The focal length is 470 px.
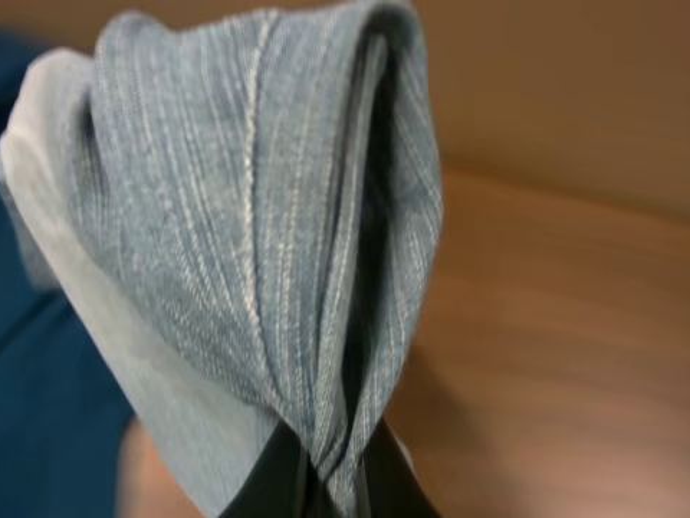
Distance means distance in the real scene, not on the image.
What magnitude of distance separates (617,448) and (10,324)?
21.46 inches

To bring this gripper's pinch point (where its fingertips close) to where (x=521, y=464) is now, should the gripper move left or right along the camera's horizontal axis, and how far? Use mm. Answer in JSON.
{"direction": "right", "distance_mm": 160}

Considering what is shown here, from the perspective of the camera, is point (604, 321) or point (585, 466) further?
point (604, 321)

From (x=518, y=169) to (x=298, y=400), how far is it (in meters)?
0.517

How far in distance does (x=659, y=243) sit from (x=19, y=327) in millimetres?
668

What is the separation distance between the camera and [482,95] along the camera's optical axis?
44.8 centimetres

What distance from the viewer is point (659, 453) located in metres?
0.442

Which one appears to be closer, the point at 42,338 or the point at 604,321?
the point at 42,338

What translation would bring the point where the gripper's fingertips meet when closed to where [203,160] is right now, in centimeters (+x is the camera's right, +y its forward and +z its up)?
(-3.2, 1.7, 5.8)

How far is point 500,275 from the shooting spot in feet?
1.650

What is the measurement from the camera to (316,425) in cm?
7.7

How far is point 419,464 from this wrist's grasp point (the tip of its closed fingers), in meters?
0.348

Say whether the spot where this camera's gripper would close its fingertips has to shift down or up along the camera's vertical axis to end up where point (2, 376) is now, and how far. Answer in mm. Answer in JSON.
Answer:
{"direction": "down", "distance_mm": 55}

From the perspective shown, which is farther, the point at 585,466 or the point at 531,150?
the point at 531,150

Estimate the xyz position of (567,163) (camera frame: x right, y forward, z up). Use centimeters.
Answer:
(24.6, 51.9, 10.6)

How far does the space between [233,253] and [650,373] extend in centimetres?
51.7

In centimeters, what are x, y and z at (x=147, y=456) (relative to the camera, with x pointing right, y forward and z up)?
(-16.0, 37.2, -16.0)

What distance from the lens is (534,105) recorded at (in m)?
0.450

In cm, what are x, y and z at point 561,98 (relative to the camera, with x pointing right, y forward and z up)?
(20.3, 43.9, 15.0)

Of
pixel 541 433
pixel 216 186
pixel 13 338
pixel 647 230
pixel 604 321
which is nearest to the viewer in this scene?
pixel 216 186

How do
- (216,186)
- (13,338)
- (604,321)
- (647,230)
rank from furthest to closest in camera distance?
(647,230) → (604,321) → (13,338) → (216,186)

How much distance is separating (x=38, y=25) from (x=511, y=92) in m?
0.457

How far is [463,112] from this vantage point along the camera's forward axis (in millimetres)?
473

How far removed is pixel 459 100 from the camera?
0.458 m

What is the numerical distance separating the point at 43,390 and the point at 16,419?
25 millimetres

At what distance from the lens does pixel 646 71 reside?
0.399 m

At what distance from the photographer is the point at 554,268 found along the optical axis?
20.38 inches
